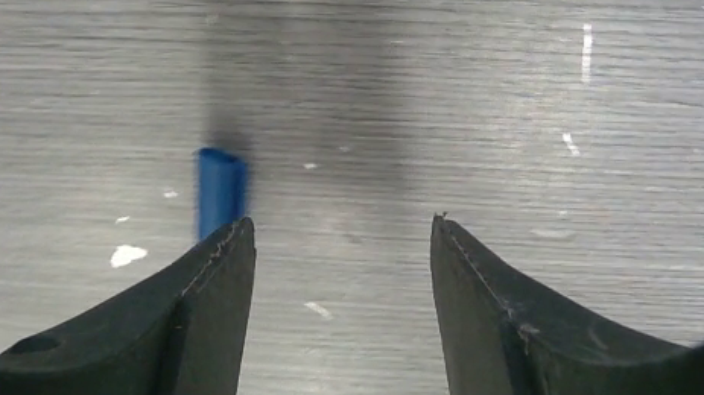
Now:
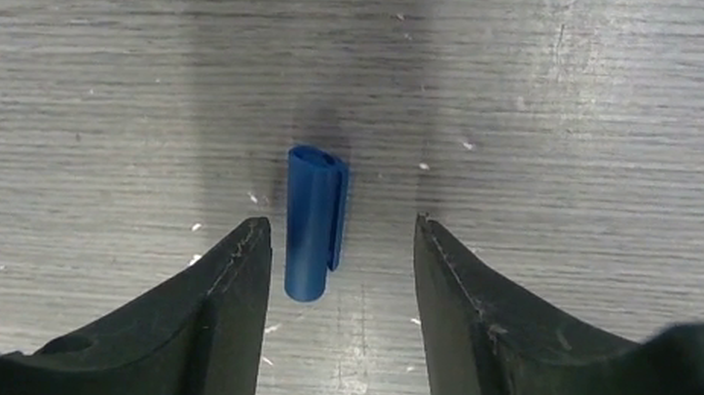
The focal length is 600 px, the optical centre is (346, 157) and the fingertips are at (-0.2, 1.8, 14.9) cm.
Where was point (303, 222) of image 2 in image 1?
[209, 215]
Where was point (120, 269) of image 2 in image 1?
[54, 259]
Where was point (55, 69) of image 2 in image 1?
[7, 82]
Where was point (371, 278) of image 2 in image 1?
[271, 266]
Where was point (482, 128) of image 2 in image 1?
[353, 134]
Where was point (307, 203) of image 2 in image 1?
[213, 198]
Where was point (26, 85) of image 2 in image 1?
out of view
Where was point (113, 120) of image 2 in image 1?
[54, 126]
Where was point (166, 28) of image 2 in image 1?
[100, 50]
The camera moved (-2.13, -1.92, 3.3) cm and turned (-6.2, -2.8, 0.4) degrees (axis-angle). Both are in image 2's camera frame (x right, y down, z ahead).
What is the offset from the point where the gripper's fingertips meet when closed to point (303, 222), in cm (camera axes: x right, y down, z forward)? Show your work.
Same point in image 1: (209, 215)
Lens distortion: small
With the camera's turn undone = (209, 215) rotated by (6.2, 2.8, -0.4) degrees = (240, 150)
Parallax in y = 150 - 222 = -72 px
Pixels from centre = 150 - 157 = -7 px
Depth = (focal length * move down - pixels from centre * move ahead) / parallax = (600 * (-1.92) - (-7) * 3.3) / (-72) = (-1152 - (-23.1)) / (-72) = -1128.9 / (-72) = 15.7 cm
Right of the camera = (x - centre x) * depth / focal length = (303 - 346) * 15.7 / 600 = -1.1 cm
Down from the camera = (y - centre y) * depth / focal length = (222 - 157) * 15.7 / 600 = 1.7 cm
Offset = (right, down, depth) - fingertips = (-1.1, 1.7, 15.7) - (-0.2, 1.8, 14.9) = (-0.9, -0.1, 0.8) cm
Between the fingers? maybe
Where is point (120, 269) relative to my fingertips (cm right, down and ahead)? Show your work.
Same point in image 1: (54, 259)
Lens distortion: small
With the camera's turn undone = (54, 259) rotated by (6.2, 2.8, -0.4) degrees = (93, 194)
Parallax in y = 194 - 269 = -75 px
Pixels from centre = 194 - 157 = 37 px
Depth = (focal length * move down - pixels from centre * move ahead) / parallax = (600 * (-1.92) - 37 * 3.3) / (-75) = (-1152 - 122.1) / (-75) = -1274.1 / (-75) = 17.0 cm
Right of the camera = (x - centre x) * depth / focal length = (120 - 346) * 17.0 / 600 = -6.4 cm
Down from the camera = (y - centre y) * depth / focal length = (269 - 157) * 17.0 / 600 = 3.2 cm
Offset = (right, down, depth) - fingertips = (-6.4, 3.2, 17.0) - (-0.2, 1.8, 14.9) = (-6.2, 1.4, 2.1) cm
Between the fingers? no
